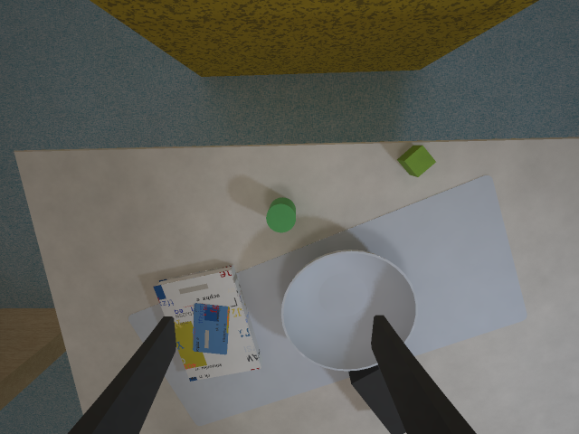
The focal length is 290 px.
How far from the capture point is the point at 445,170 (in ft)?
1.28

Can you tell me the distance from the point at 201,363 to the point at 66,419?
6.681ft

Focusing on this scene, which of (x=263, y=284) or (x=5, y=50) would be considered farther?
(x=5, y=50)

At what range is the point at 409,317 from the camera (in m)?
0.40

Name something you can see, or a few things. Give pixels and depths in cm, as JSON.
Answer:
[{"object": "block", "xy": [377, 397], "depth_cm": 42.6}, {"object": "cube", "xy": [416, 160], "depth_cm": 35.9}, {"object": "cylinder", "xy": [281, 215], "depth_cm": 36.5}, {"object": "book", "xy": [216, 293], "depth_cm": 42.3}, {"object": "card", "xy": [211, 328], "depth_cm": 43.8}, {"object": "bowl", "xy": [346, 307], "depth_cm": 44.1}]

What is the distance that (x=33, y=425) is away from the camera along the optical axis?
1.76m

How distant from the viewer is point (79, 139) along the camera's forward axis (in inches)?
51.57

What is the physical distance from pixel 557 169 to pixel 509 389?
14.40 inches

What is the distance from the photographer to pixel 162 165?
397 mm

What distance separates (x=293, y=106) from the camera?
49.28 inches

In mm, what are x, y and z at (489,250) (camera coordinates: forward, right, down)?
(416, 292, 48)

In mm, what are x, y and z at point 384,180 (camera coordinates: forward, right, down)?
(395, 131, -51)

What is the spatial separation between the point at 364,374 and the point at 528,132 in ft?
4.59

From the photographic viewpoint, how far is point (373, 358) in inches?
16.32

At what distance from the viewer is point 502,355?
0.46 metres

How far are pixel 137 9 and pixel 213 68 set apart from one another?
1.656 ft

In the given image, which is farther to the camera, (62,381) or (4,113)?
(62,381)
